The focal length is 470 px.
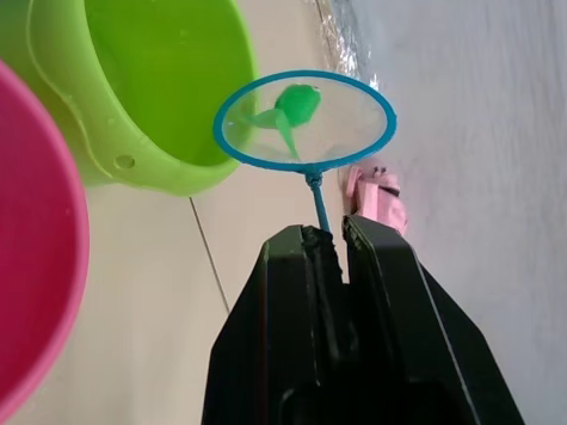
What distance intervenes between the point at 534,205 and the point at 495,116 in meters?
0.148

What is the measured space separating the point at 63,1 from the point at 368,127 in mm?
114

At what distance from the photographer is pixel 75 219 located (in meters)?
0.134

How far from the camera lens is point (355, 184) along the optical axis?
646 mm

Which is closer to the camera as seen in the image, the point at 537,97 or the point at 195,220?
the point at 195,220

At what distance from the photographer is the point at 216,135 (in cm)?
17.4

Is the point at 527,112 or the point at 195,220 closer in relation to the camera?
the point at 195,220

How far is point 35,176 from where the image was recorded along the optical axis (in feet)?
0.445

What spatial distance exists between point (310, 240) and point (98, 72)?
0.342ft

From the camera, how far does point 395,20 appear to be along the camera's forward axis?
651 millimetres

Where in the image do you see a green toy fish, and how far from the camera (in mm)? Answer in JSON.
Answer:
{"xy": [291, 108], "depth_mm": 199}

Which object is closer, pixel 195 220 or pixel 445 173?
pixel 195 220

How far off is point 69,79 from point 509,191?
678 millimetres

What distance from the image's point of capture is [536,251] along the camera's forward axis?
27.98 inches

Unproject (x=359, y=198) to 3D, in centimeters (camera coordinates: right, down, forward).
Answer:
(10.4, -1.9, 63.7)

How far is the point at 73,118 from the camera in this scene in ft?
0.510

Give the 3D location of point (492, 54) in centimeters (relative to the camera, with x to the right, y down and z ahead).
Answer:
(28.3, -21.5, 62.6)

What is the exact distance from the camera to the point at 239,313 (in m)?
0.069
